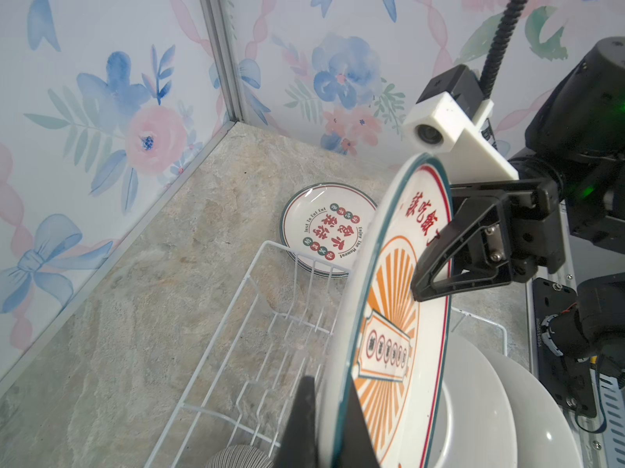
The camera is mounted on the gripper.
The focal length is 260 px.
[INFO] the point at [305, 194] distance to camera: 533 millimeters
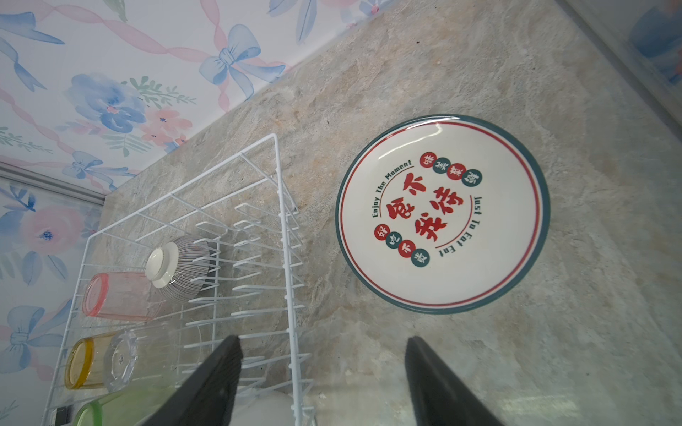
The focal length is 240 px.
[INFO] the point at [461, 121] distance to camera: 260 millimeters
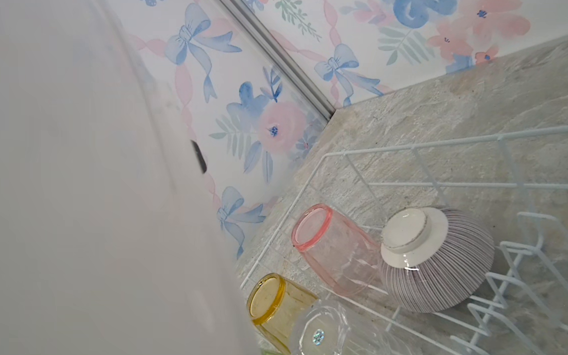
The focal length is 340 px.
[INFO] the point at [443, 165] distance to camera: 489 millimeters
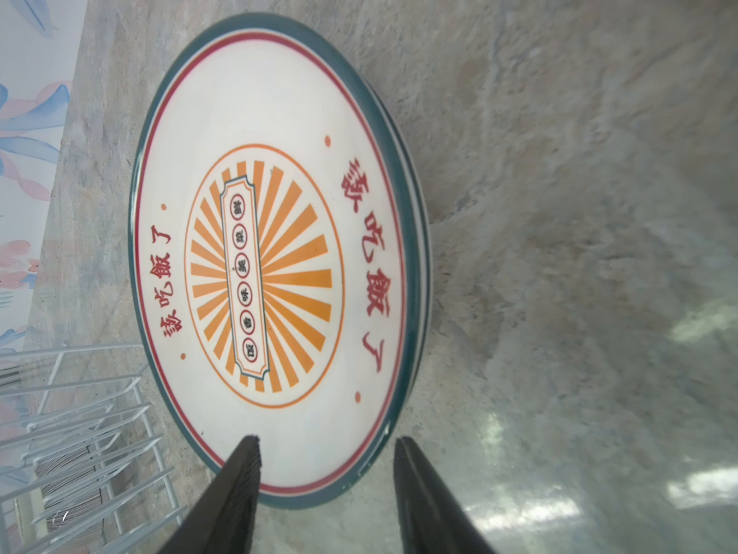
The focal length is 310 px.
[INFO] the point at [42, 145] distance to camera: 359 millimeters
